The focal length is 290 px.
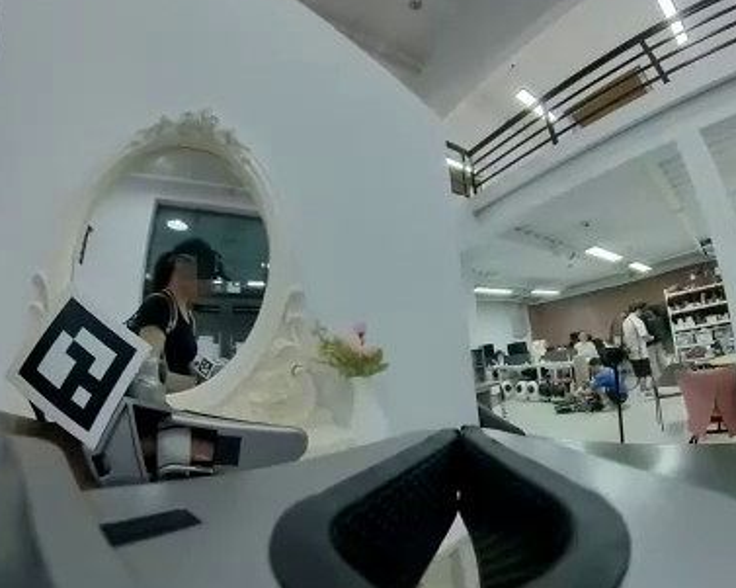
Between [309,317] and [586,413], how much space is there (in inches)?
160.84

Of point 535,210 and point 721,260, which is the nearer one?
point 721,260

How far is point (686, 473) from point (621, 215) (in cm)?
305.2

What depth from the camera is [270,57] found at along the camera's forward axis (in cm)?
80.9

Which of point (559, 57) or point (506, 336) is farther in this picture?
point (506, 336)

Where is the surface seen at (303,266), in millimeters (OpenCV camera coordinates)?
(-158, -66, 744)

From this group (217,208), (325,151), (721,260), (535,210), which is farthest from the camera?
(535,210)

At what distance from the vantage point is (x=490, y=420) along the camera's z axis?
91.5cm

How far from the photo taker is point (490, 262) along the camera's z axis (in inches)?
159.57

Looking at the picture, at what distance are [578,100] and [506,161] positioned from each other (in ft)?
3.697

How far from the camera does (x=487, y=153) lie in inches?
127.45

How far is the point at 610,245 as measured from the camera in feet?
11.344

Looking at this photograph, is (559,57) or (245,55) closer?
(245,55)

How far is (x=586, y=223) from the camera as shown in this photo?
3.012 metres

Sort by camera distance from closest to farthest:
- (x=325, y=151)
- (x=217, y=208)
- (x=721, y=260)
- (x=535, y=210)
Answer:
(x=217, y=208)
(x=325, y=151)
(x=721, y=260)
(x=535, y=210)

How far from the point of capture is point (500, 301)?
4758mm

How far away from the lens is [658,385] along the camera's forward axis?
191.7cm

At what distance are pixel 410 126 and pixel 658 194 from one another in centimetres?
317.2

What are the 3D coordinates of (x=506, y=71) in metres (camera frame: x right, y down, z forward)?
(1.756, -3.197, 3.214)

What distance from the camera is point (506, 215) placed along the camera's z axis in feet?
9.480

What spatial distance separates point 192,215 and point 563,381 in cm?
506.5

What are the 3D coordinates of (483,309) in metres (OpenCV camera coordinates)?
(1.879, 0.275, 4.612)

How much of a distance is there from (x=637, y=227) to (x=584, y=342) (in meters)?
2.013
